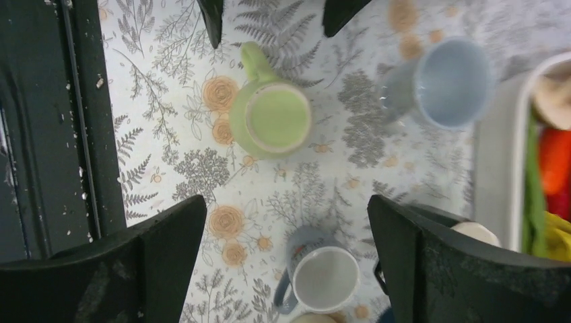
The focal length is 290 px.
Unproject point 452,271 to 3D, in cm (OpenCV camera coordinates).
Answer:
(4.2, 2.7, 7.4)

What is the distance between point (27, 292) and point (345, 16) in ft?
0.738

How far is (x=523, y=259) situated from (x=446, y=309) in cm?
2.3

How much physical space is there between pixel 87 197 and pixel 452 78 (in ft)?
1.343

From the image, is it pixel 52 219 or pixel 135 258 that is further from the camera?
pixel 52 219

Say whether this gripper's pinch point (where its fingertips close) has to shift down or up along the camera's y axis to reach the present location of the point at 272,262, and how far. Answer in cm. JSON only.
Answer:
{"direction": "down", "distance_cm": 10.3}

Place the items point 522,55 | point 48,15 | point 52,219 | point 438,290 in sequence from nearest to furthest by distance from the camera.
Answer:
point 438,290 < point 48,15 < point 52,219 < point 522,55

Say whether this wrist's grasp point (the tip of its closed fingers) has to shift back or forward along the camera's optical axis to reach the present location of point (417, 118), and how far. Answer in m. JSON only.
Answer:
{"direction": "forward", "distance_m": 0.132}

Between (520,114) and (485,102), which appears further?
(520,114)

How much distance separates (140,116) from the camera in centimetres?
30.9

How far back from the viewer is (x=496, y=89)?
1.209ft

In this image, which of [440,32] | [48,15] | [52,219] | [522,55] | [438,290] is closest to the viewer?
[438,290]

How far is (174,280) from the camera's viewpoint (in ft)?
0.362

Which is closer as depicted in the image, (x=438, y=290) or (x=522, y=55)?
(x=438, y=290)

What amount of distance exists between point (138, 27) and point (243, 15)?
109 millimetres

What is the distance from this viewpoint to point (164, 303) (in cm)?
10.2

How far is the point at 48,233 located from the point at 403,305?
1.177 ft

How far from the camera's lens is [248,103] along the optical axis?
23.1 centimetres

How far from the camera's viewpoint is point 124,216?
321mm

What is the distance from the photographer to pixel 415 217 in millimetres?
105

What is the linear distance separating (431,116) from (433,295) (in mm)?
259

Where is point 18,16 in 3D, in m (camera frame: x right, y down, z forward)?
(-0.256, -0.141, 0.275)

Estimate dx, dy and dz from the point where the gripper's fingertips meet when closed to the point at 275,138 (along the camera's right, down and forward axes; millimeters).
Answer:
(-10, -40, 90)

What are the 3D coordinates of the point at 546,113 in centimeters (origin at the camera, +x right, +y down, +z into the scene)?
(31.7, -6.3, 35.4)

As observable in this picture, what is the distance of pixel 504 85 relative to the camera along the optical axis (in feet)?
1.171

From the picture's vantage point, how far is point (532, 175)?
13.71 inches

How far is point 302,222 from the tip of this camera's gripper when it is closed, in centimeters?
22.1
